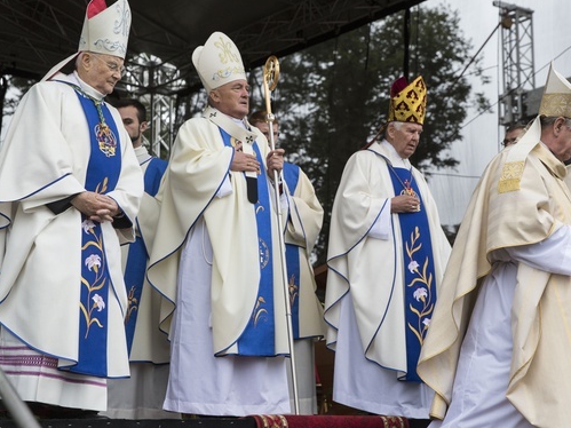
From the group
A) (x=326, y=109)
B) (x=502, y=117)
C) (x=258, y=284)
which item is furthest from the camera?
(x=326, y=109)

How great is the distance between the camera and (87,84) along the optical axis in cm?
505

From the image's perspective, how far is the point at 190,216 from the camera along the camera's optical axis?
5.57 m

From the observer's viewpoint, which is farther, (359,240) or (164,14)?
(164,14)

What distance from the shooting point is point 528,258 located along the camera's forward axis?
440 cm

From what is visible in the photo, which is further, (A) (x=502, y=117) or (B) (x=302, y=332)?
(A) (x=502, y=117)

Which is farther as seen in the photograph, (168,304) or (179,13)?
(179,13)

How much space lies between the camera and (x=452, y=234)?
8.93m

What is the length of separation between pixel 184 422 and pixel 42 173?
1.25 m

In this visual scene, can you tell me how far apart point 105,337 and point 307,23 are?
224 inches

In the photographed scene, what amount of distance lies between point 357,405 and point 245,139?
1671 millimetres

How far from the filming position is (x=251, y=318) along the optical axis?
212 inches

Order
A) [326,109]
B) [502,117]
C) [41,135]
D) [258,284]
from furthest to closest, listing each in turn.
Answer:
1. [326,109]
2. [502,117]
3. [258,284]
4. [41,135]

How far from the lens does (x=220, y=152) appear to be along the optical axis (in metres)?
5.62

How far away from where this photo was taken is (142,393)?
6323 mm

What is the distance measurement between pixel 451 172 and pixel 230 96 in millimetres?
3590

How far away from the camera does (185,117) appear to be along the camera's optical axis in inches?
444

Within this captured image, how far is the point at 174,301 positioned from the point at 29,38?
5.73 m

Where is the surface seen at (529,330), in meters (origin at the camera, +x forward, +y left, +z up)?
(4.27, -1.01, -0.48)

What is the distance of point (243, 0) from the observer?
9.64m

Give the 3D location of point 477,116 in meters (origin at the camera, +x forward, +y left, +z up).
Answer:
(8.92, -1.67, 0.85)

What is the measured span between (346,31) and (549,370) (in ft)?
20.2

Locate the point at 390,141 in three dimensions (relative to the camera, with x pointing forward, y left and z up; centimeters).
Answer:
(659, -67, 47)
